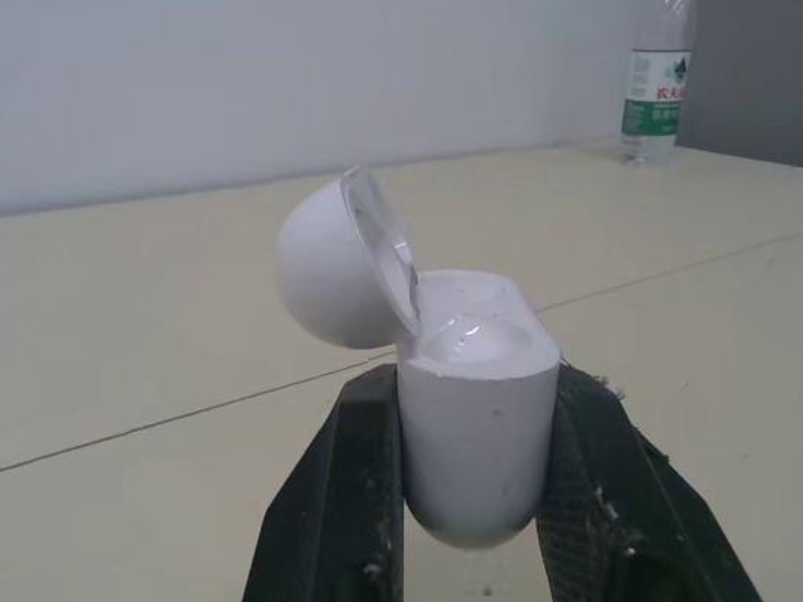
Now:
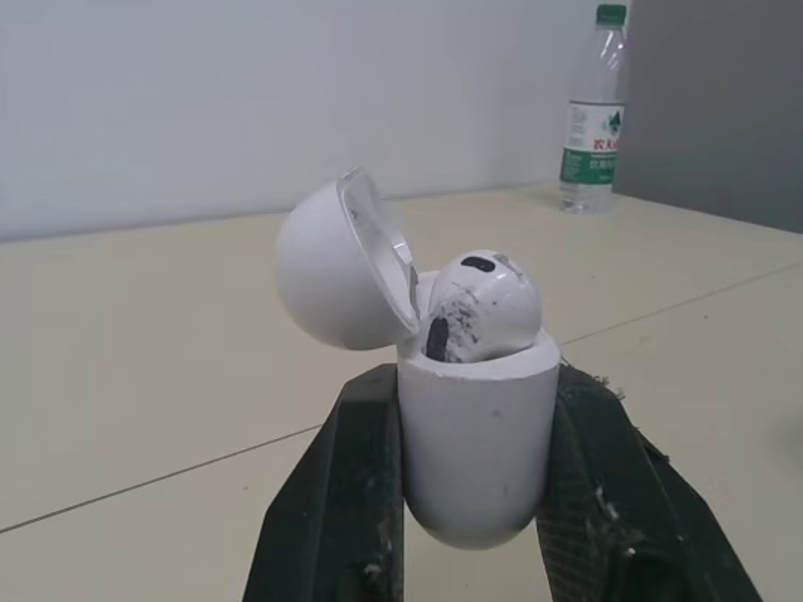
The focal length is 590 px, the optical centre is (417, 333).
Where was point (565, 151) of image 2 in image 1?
[627, 102]
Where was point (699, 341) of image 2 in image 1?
[760, 299]
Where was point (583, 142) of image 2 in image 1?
[646, 92]
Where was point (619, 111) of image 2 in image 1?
[685, 57]
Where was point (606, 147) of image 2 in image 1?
[670, 95]
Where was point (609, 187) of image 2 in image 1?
[673, 138]
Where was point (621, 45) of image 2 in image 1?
out of view
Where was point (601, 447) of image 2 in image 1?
on the gripper
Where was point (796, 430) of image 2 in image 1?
out of view
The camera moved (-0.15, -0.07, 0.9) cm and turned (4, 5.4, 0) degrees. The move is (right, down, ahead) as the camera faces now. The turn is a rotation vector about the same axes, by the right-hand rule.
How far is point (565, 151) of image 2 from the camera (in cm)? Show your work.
Same point in image 1: (627, 102)
Lens distortion: small
With the camera's turn undone = (627, 102) rotated by (-4, -5.4, 0) degrees = (562, 154)
Disparity in x = 562 - 565 = -3 px, too small to triangulate
Depth by eye ≈ 72.2 cm
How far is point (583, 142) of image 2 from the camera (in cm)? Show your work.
Same point in image 1: (646, 92)
Lens distortion: small
With the camera's turn undone = (646, 92) rotated by (-4, -5.4, 0) degrees = (579, 145)
Disparity in x = 579 - 583 = -4 px, too small to triangulate
Depth by eye ≈ 70.0 cm
